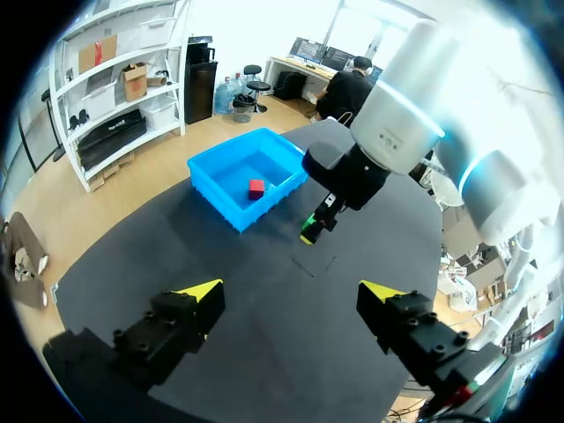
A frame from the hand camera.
Q: camera to the surface at x=268, y=97 distance pls
Roughly is fine. Tell me briefly.
A: Roughly 246 centimeters.
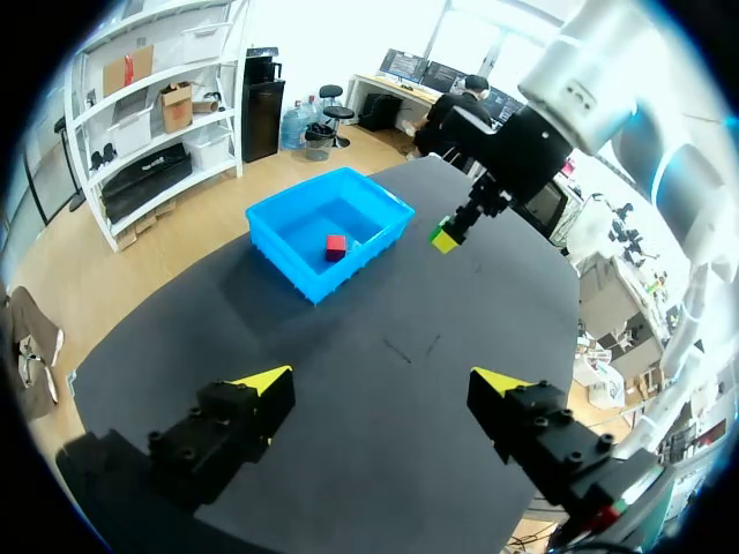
Q: camera to the surface at x=587, y=282 distance pls
Roughly is fine. Tell me briefly.
A: Roughly 153 centimeters.
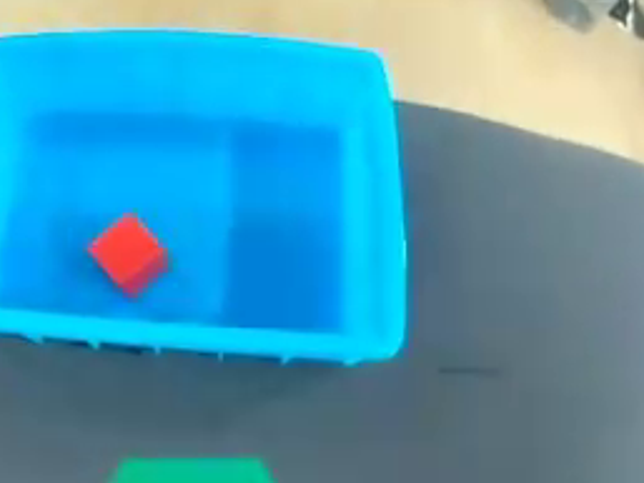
Q: camera to the surface at x=63, y=274 distance pls
Roughly is fine. Tell me briefly.
A: Roughly 28 centimeters.
